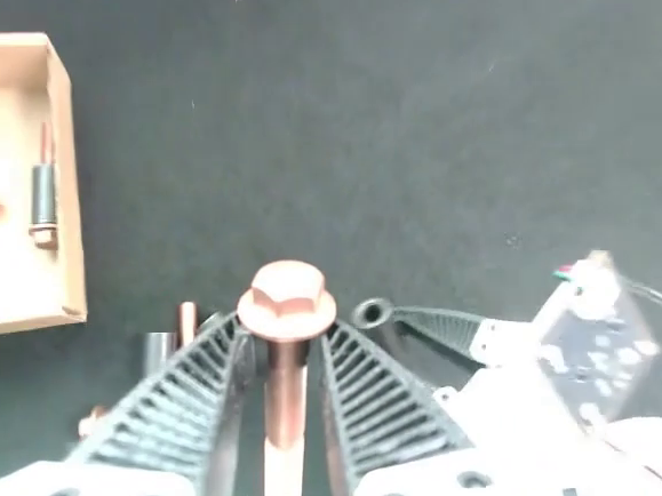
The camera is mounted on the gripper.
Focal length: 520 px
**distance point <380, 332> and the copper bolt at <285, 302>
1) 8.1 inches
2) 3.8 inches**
1

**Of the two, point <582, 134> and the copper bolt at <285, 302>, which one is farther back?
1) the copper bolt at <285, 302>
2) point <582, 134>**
2

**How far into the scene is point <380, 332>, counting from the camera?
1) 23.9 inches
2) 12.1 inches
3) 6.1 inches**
2

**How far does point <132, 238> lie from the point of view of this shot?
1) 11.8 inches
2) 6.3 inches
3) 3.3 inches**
1

